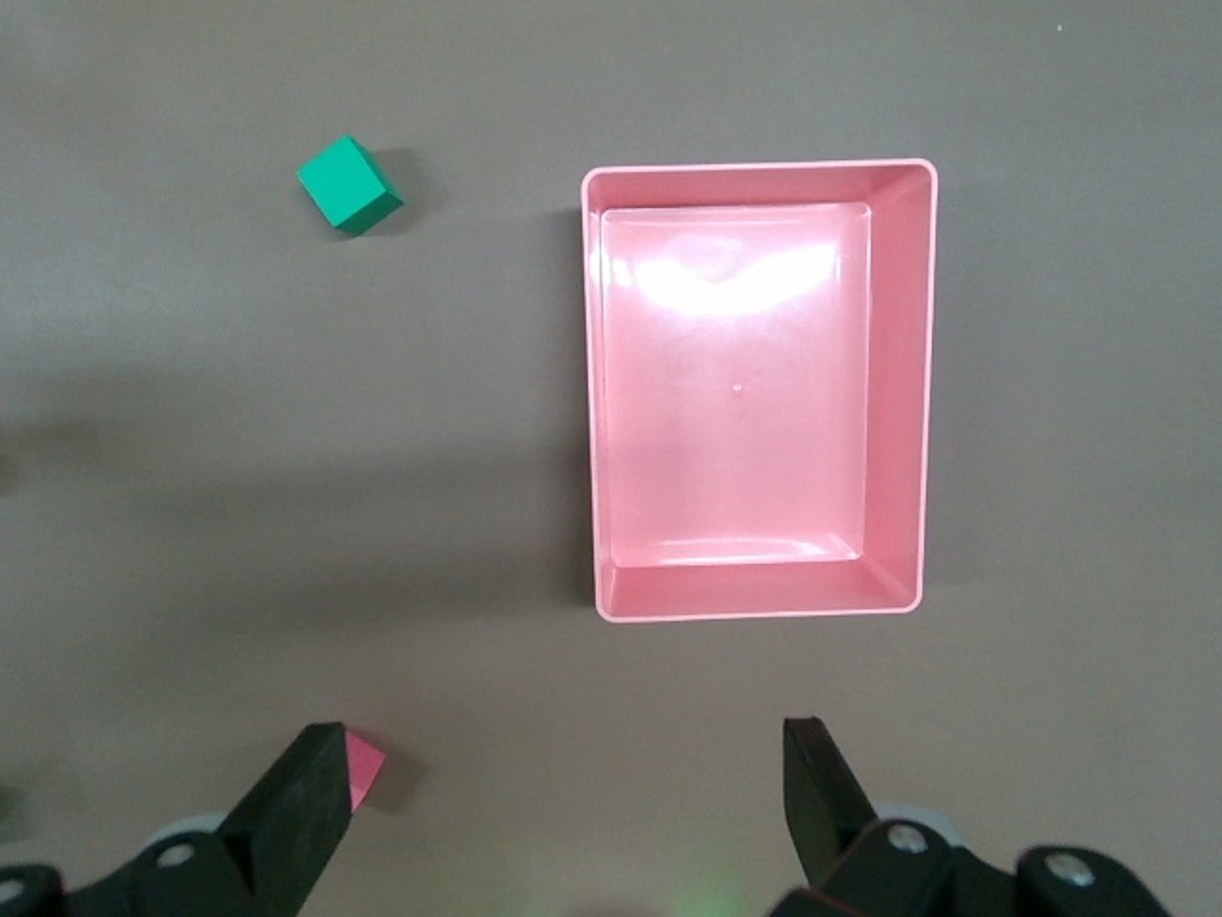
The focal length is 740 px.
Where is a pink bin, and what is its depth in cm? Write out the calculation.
Location: (762, 602)
Edge pixels: (758, 164), (770, 615)
Size in pixels = √((770 − 758)² + (615 − 164)²) = 451 px
Physical size ≈ 32.8 cm
Depth = focal length × physical size ÷ size in pixels = 740 × 32.8 ÷ 451 = 53.8 cm
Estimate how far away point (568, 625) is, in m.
0.65
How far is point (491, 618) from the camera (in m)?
0.65
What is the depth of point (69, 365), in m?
0.61
